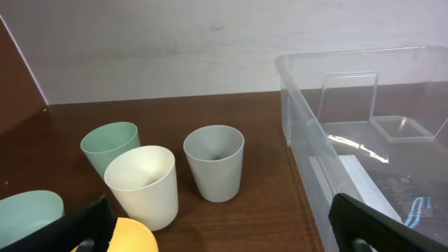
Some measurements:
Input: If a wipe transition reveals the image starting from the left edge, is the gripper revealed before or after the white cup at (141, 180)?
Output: after
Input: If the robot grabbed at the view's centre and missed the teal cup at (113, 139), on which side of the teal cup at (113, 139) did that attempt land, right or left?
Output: right
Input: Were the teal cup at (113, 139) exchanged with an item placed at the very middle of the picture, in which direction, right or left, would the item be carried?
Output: left
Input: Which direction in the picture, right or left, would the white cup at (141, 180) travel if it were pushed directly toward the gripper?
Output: right
